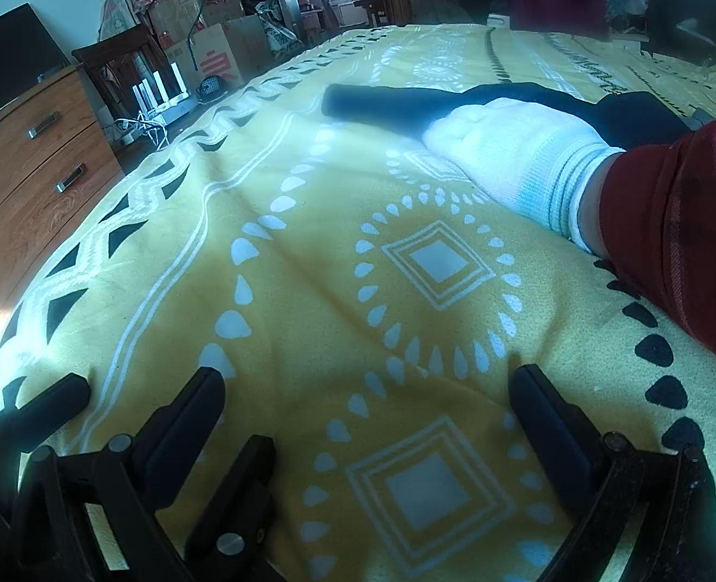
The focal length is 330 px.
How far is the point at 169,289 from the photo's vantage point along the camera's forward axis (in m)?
0.400

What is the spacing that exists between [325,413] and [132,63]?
314.6 cm

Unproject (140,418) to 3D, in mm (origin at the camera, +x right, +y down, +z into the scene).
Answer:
(-232, 133, 286)

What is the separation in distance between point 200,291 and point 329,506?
0.294 m

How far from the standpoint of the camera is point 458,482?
209 mm

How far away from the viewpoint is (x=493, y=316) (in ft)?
0.984

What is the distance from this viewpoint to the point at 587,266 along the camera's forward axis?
1.006 ft

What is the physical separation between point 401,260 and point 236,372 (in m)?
0.209

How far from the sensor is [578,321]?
27.1 cm

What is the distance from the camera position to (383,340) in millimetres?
310

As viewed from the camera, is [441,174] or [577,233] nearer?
[577,233]

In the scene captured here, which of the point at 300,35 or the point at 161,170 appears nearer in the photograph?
the point at 161,170

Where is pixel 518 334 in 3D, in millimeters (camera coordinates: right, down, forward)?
(146, 39, 283)

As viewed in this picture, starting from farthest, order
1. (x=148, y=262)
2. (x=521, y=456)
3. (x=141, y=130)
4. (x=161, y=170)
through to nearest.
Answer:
(x=141, y=130)
(x=161, y=170)
(x=148, y=262)
(x=521, y=456)

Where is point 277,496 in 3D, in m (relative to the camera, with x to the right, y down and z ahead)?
(-0.067, 0.165, 0.232)

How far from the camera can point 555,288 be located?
0.988ft

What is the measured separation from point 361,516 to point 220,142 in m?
0.826

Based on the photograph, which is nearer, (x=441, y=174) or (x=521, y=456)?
(x=521, y=456)

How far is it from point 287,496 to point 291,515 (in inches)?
0.65

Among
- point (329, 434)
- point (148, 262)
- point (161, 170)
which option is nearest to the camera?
point (329, 434)

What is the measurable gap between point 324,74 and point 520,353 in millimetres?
1132

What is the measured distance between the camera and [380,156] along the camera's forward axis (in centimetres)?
52.6

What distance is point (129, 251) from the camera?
47.2 centimetres
